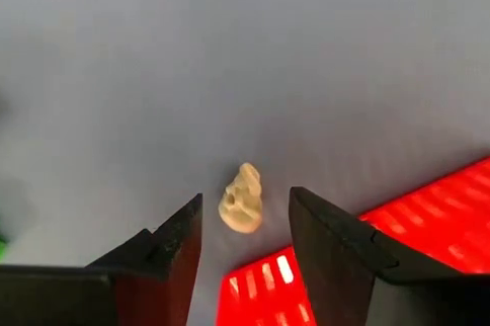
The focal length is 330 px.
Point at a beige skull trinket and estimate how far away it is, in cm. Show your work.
Pixel: (240, 198)
Edge pixels: (240, 166), (240, 232)
Size in pixels = 232 - 166 = 66 px
Real size ≈ 2.2 cm
Distance from the camera = focal length × real size / size in pixels = 330 × 2.2 / 66 = 11.0 cm
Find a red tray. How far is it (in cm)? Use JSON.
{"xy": [448, 225], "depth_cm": 10.6}
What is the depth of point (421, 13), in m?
0.101
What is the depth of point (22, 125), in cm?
10.2
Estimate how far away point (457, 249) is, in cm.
9.8
